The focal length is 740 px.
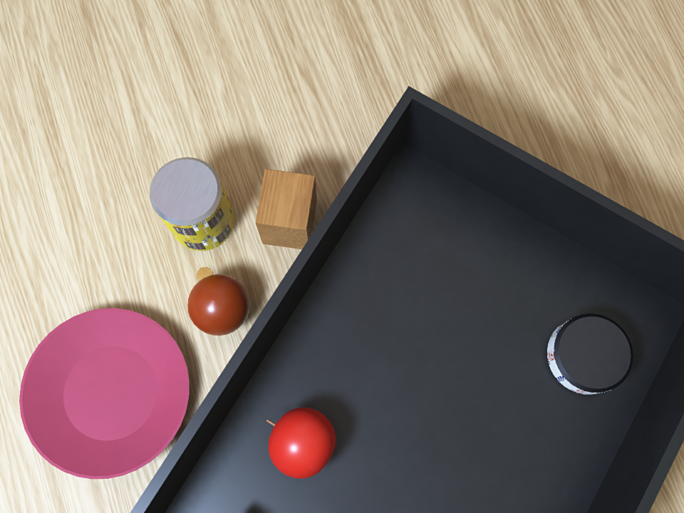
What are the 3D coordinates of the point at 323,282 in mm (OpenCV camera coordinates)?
(-21, 30, 842)

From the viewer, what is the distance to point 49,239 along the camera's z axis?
85.4 cm

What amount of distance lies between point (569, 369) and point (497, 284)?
0.123 m

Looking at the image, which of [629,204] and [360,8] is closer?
[629,204]

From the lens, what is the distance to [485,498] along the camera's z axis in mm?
787

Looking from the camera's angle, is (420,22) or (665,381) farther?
(420,22)

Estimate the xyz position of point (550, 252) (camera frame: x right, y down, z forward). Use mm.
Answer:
(240, -5, 855)

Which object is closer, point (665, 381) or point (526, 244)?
point (665, 381)

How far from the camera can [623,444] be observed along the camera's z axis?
79.6cm

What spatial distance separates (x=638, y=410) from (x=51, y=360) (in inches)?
25.25

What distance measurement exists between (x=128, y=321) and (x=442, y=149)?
39.8 centimetres

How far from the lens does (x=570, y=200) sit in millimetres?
775

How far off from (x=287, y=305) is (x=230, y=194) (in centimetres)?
17.6

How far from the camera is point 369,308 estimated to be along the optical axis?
2.742 feet

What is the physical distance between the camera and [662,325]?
83.5cm

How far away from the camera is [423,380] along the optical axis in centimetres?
81.7

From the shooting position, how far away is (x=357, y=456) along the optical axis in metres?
0.796
